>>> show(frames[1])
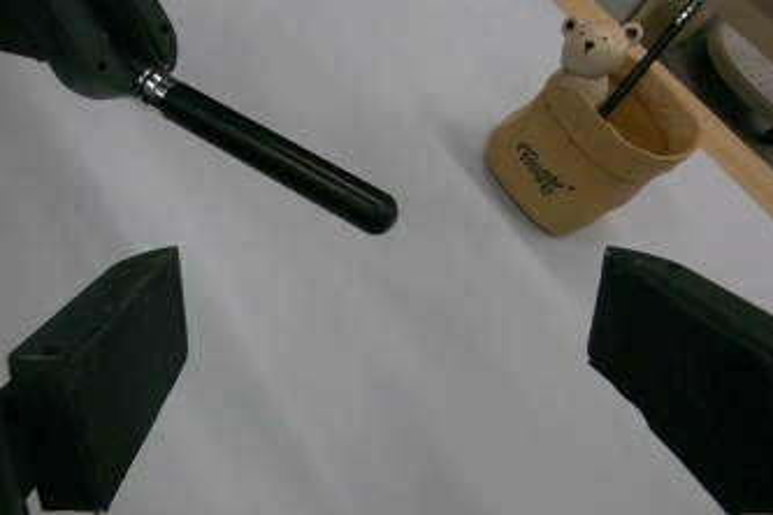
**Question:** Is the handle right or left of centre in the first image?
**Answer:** Left.

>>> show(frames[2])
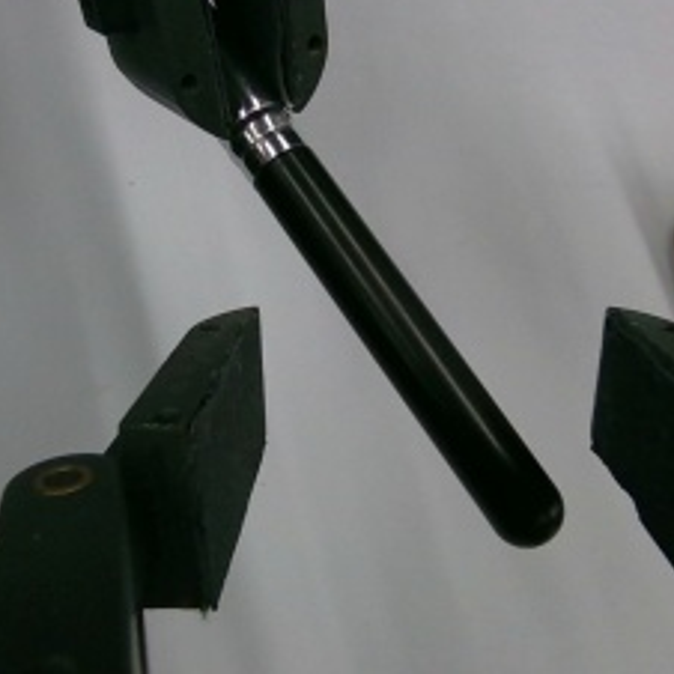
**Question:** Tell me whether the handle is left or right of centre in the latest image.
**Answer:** Right.

